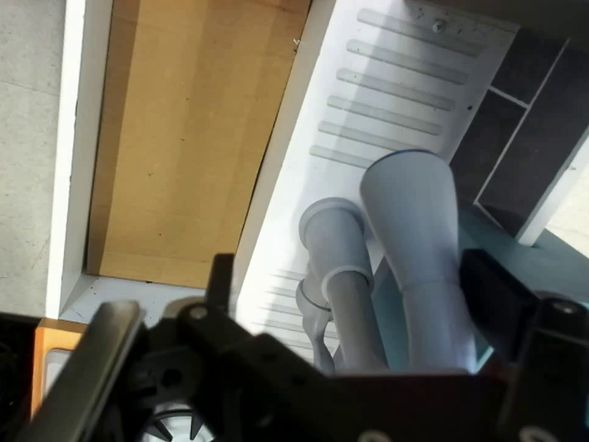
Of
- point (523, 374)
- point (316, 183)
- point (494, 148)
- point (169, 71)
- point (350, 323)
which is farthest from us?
point (169, 71)

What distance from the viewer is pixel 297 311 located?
400mm

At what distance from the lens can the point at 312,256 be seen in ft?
1.046

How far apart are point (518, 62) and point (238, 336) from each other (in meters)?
0.266

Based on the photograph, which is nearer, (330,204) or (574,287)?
(574,287)

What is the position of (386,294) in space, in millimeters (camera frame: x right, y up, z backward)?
(62, -49, -305)

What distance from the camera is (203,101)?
39.2cm

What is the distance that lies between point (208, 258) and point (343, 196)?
197 mm

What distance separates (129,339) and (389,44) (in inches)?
9.95

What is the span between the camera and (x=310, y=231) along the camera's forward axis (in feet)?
1.099

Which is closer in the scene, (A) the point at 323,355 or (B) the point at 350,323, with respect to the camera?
(B) the point at 350,323

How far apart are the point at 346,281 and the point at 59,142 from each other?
22.5 cm

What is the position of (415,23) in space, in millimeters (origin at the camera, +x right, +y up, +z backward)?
(75, 122, -283)

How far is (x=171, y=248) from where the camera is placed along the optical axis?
46.1 centimetres

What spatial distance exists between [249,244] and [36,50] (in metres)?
0.663

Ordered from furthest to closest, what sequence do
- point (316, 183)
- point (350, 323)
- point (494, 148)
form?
point (316, 183)
point (494, 148)
point (350, 323)

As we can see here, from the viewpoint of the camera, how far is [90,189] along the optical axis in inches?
15.97

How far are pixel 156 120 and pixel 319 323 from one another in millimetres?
225

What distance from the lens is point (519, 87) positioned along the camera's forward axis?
10.88 inches

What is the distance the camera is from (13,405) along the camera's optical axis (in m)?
0.884

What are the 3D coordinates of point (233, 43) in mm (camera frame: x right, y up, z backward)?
(-51, 149, -374)

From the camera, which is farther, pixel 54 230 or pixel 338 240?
pixel 54 230

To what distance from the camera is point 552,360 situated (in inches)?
3.63
